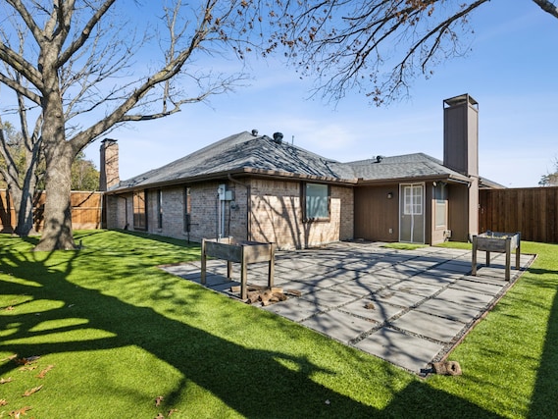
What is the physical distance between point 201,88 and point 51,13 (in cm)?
470

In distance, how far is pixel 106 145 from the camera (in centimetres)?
2078

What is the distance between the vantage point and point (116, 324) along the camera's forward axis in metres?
3.66

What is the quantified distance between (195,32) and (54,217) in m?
6.65

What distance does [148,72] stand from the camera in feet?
37.2

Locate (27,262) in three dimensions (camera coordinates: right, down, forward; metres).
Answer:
(-5.69, 1.20, 7.33)

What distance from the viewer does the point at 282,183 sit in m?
9.87

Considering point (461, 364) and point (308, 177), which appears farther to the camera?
point (308, 177)

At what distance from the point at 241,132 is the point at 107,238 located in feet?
24.9

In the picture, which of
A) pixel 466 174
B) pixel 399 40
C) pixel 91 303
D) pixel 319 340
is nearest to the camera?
pixel 319 340

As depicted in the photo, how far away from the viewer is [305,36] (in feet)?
22.2

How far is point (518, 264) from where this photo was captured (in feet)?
20.6

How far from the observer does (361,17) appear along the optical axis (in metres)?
6.57

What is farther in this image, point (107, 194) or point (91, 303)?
point (107, 194)

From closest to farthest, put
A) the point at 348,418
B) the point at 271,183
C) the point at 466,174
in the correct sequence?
the point at 348,418
the point at 271,183
the point at 466,174

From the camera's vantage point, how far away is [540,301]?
425 centimetres

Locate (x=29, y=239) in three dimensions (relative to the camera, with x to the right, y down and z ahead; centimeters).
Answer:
(-943, 115, 1223)

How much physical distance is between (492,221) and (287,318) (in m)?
12.4

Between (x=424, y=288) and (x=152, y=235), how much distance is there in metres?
12.5

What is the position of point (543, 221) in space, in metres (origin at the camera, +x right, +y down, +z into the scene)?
(9.88, 0.44, 11.24)

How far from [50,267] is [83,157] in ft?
103

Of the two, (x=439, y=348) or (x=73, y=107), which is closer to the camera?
(x=439, y=348)

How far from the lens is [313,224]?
35.5ft
